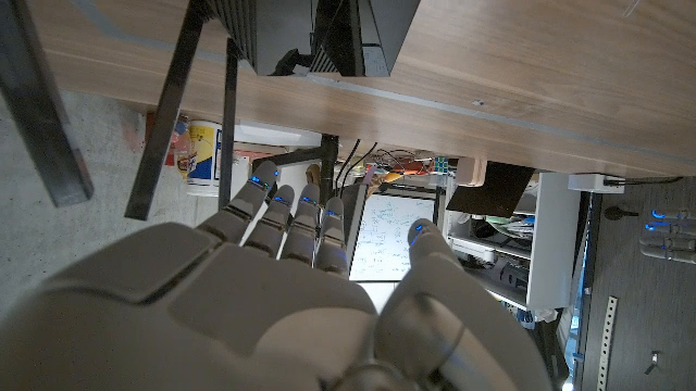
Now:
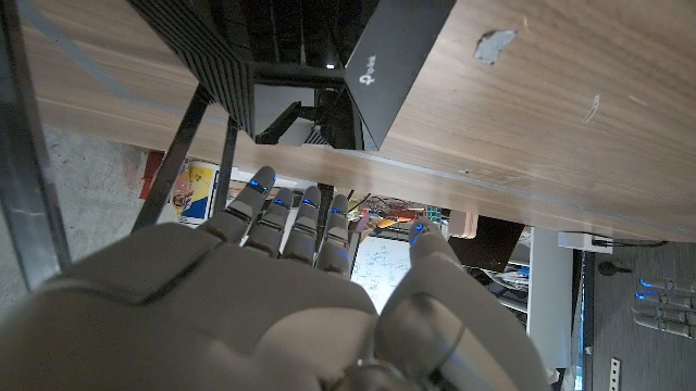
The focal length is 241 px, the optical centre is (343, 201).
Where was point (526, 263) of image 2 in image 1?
[532, 211]
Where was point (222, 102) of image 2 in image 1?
[220, 16]
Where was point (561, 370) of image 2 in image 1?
[559, 310]
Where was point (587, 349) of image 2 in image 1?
[586, 289]
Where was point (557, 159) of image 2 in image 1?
[583, 75]
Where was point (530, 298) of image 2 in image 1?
[533, 245]
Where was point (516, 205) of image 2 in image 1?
[529, 145]
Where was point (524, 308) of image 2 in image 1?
[527, 256]
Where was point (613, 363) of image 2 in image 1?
[611, 300]
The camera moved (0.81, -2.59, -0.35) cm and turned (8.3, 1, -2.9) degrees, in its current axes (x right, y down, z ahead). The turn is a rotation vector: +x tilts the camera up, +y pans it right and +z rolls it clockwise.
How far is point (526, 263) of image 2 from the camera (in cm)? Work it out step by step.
Same point in image 1: (532, 211)
Lens distortion: small
Corrected for the turn = (532, 211) rotated by (-8.3, -1, 2.9) degrees = (527, 256)
Disparity in y = 256 - 263 = -7 px, too small to triangulate
Depth by eye ≈ 206.7 cm
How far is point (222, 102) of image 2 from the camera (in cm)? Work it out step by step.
Same point in image 1: (220, 16)
Lens distortion: small, but non-square pixels can throw off triangulation
Depth by eye ≈ 16.5 cm
